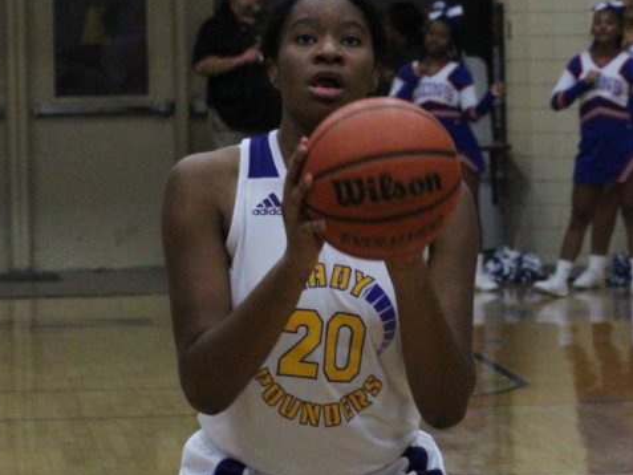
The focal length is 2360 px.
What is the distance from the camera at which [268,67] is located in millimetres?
4377

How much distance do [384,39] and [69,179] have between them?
13381 mm

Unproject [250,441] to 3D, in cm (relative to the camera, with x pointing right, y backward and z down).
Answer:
(-12, -413, 36)

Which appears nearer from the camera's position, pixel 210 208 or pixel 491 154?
pixel 210 208

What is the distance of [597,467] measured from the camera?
8.08m

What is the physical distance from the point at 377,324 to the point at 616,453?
14.8 feet

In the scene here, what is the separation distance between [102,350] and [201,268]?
8158 mm

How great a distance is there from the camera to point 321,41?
4.05 meters

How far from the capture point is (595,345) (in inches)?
476

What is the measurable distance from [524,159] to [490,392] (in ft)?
22.9

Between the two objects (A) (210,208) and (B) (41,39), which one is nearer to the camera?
(A) (210,208)

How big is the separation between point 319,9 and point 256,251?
0.43 metres

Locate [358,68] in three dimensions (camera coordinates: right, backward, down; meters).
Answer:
(0.07, -4.01, -0.29)

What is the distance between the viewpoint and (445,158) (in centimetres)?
358

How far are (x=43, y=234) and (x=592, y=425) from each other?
29.3 feet

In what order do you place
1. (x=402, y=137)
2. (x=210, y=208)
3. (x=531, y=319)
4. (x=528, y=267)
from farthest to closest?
(x=528, y=267) → (x=531, y=319) → (x=210, y=208) → (x=402, y=137)

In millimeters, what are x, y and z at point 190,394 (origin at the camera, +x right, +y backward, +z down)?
(-213, -3990, 266)

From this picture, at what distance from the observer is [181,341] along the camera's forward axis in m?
4.09

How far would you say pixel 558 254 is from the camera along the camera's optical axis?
17027mm

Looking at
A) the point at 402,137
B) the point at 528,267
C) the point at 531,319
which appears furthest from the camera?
the point at 528,267

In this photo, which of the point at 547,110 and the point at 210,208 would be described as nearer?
the point at 210,208

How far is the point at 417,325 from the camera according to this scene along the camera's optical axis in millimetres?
3842

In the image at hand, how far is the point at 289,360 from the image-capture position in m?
4.05
